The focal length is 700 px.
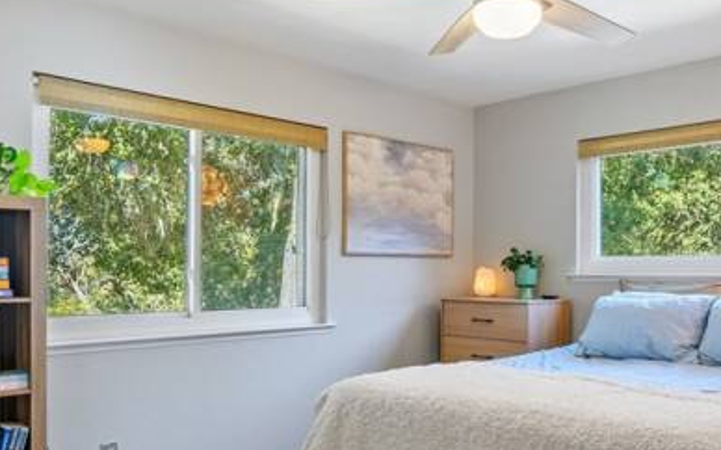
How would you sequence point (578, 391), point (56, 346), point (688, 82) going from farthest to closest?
1. point (688, 82)
2. point (56, 346)
3. point (578, 391)

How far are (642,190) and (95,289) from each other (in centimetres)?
296

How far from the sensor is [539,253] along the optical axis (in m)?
4.39

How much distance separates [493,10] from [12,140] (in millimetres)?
1973

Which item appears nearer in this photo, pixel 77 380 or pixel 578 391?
pixel 578 391

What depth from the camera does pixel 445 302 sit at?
14.2ft

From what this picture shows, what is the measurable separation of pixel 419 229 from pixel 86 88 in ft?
6.66

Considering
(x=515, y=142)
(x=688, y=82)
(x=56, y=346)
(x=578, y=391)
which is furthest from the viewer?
(x=515, y=142)

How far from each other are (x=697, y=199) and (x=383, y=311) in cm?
193

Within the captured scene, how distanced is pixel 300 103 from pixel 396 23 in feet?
2.83

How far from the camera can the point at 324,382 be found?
3.96 meters

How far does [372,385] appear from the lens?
243 cm

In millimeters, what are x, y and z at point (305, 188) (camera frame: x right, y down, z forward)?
(-287, -190, 4063)

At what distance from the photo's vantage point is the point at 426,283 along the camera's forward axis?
451 centimetres

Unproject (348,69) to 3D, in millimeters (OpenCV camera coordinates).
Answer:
(-44, -859, 4116)

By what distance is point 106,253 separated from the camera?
3.36 meters

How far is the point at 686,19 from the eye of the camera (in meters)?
3.07

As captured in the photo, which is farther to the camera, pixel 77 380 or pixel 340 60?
pixel 340 60

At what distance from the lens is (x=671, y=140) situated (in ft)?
12.4

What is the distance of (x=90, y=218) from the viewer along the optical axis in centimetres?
332

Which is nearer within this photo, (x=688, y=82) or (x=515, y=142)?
(x=688, y=82)

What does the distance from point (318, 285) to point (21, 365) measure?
166 cm

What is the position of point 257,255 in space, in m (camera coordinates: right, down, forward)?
(-0.53, 0.18, 3.87)
